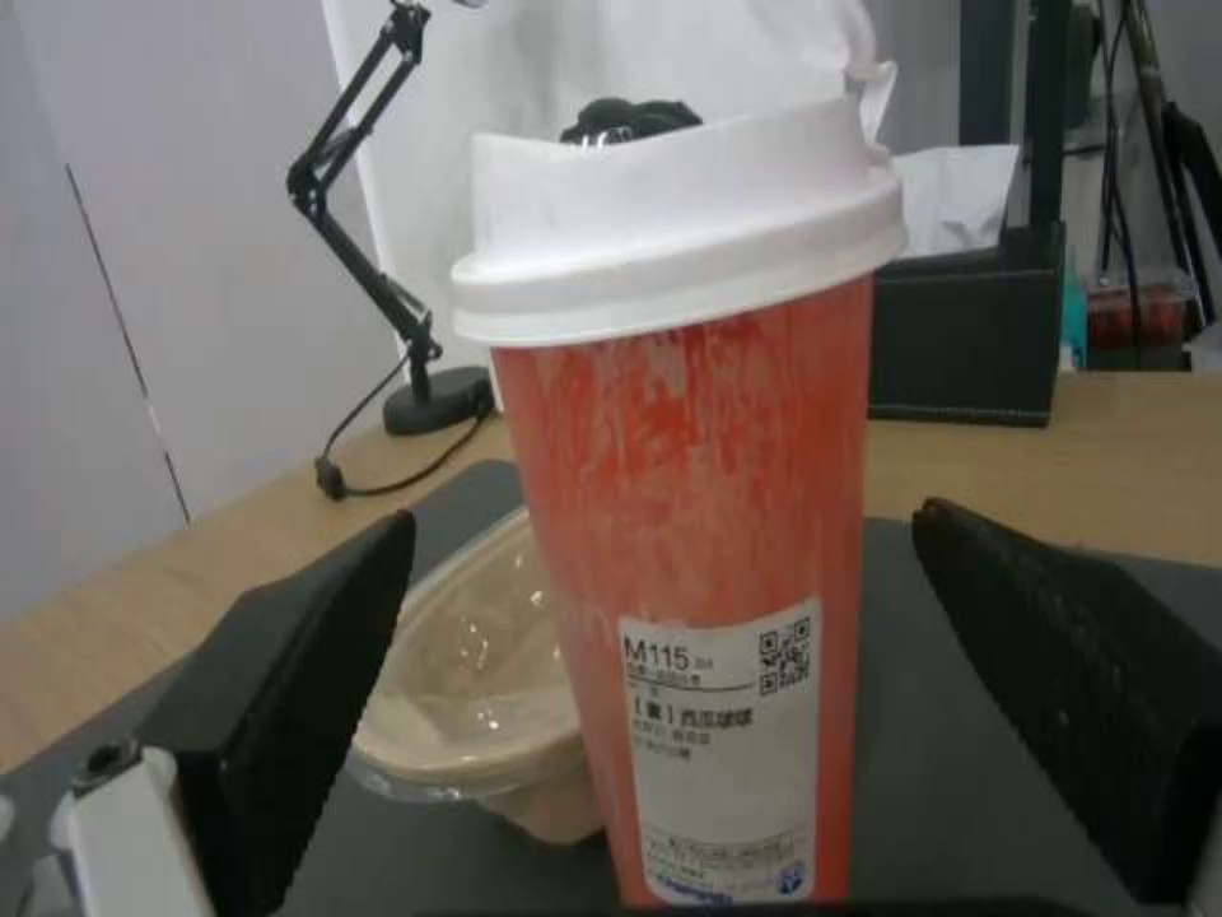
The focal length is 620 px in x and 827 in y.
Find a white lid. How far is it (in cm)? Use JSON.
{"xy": [732, 218], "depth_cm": 8.4}
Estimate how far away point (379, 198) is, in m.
1.10
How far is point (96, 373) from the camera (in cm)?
95.5
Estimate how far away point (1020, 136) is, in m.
1.01
